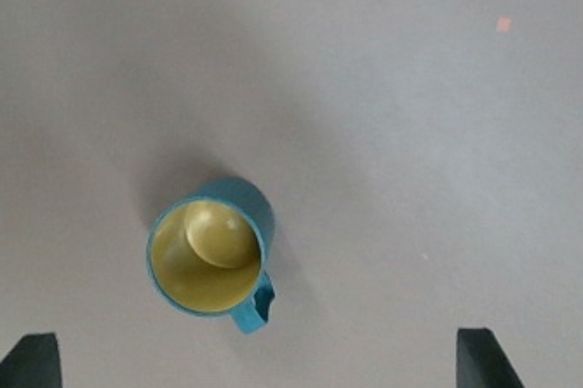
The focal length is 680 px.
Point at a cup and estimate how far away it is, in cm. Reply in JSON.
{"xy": [207, 242], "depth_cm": 53.5}
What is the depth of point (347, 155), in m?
0.54
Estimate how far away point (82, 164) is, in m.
0.55
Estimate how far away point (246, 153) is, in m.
0.54
